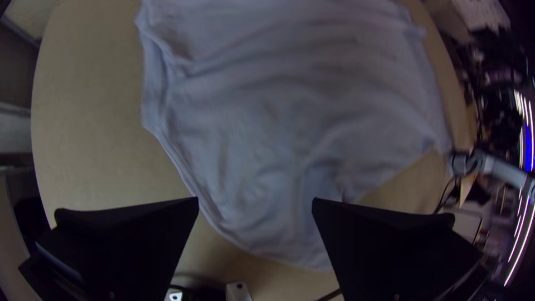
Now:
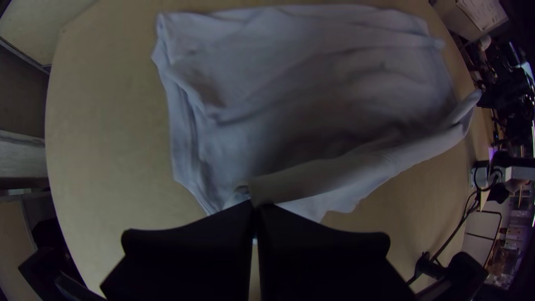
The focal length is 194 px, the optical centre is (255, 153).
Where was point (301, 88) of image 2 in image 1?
[268, 51]
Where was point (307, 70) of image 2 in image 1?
[276, 36]
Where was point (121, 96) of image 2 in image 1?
[105, 57]
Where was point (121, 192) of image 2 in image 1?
[95, 144]
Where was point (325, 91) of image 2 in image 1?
[292, 55]
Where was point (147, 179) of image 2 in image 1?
[119, 130]
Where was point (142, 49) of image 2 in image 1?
[129, 17]
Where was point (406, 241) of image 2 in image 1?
hidden
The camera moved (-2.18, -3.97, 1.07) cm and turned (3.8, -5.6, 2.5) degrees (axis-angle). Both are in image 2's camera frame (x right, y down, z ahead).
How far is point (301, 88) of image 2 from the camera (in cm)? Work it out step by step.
In image 1: (268, 51)
Lens distortion: too large to triangulate
Depth by eye ≈ 21.8 cm
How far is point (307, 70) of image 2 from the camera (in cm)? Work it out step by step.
In image 1: (276, 36)
Lens distortion: too large to triangulate
Depth by eye ≈ 22.0 cm
